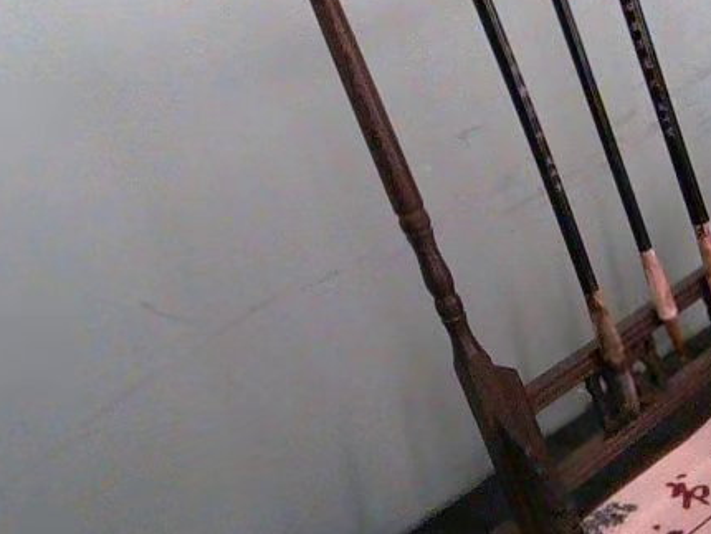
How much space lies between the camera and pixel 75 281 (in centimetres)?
32.6

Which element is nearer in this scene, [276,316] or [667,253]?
[276,316]

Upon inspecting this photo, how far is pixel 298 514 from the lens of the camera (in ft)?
1.220

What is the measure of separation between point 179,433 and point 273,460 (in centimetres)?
5.3

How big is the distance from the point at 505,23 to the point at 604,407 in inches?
9.20

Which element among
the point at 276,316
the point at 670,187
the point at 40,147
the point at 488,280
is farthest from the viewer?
the point at 670,187

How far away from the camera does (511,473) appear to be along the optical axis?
251 millimetres

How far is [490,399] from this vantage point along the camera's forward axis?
0.242m

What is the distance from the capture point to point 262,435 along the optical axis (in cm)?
36.1

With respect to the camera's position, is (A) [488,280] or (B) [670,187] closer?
(A) [488,280]

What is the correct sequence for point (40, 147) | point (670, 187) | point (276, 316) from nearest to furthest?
point (40, 147) < point (276, 316) < point (670, 187)

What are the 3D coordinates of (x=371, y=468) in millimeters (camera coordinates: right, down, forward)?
(10, 118, 383)

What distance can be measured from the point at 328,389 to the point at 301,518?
0.247ft

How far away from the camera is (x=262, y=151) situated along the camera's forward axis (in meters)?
0.347

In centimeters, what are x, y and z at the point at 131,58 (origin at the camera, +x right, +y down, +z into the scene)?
(-10.9, -10.2, 32.4)

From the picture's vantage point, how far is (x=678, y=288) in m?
0.306

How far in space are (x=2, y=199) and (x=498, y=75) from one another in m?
0.275

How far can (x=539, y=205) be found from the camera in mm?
404

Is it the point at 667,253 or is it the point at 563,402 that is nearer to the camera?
the point at 563,402

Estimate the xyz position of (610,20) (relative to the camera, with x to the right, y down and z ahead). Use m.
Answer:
(0.165, -0.159, 0.408)

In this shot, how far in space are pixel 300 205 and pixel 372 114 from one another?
14.4 cm

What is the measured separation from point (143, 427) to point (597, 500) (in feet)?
0.760

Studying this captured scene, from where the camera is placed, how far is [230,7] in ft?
1.102
